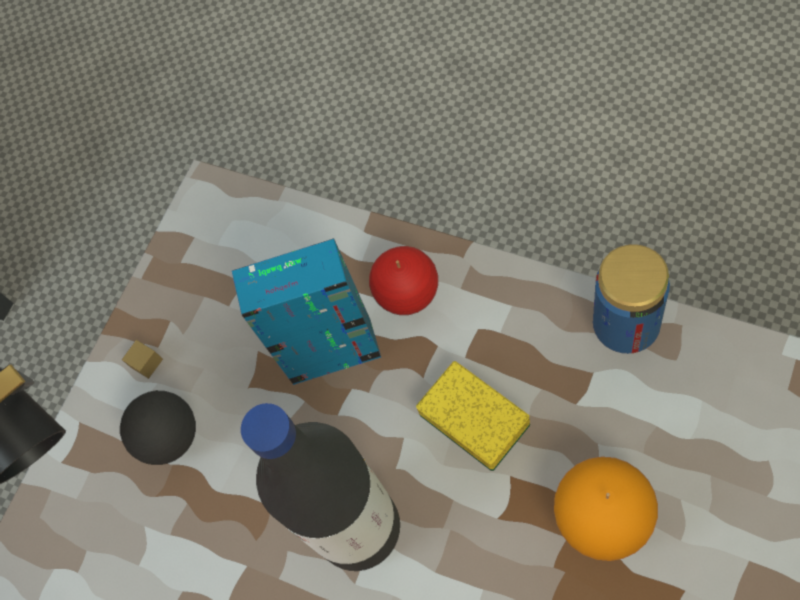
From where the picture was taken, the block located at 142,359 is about 94.8 centimetres away.
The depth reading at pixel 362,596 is 85.4 centimetres.
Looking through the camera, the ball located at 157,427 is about 87.5 centimetres away.
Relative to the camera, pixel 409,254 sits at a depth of 91.5 centimetres.
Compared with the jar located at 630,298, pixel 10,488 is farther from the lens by 90.9 centimetres.
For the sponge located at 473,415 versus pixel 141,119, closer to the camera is the sponge located at 473,415.
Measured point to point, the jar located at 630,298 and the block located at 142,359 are 45.1 centimetres apart.
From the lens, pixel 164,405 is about 88.5 centimetres away.
